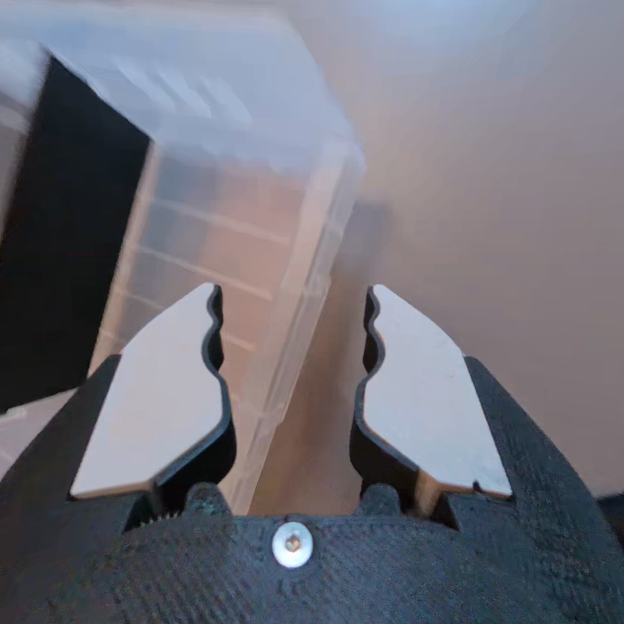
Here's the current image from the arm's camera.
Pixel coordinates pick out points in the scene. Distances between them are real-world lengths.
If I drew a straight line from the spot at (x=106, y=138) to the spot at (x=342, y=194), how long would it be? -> 15.0 centimeters
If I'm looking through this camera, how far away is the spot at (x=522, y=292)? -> 16.9 centimeters
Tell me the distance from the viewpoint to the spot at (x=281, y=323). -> 15.0 centimeters
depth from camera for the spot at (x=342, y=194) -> 15.0 centimeters
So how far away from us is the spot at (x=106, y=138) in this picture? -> 19.4 centimeters
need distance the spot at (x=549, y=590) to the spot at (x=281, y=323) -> 11.5 centimeters
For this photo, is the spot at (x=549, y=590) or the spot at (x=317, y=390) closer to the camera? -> The spot at (x=549, y=590)
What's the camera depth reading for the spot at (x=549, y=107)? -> 16.5 centimeters
